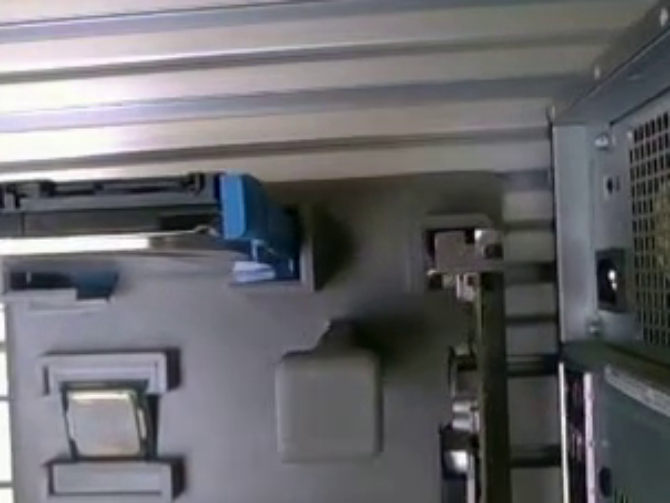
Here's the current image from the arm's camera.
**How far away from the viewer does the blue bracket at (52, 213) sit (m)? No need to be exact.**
About 0.23 metres.

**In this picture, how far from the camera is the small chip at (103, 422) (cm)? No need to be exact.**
The small chip at (103, 422) sits about 37 centimetres away.

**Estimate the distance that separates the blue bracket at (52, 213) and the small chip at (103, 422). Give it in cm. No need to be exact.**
Around 16 centimetres, point to point.

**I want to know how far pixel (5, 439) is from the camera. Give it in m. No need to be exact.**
The camera is 0.38 metres from pixel (5, 439).

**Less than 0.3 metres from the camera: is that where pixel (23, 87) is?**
No

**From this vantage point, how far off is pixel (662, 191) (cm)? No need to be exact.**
28 centimetres or so.

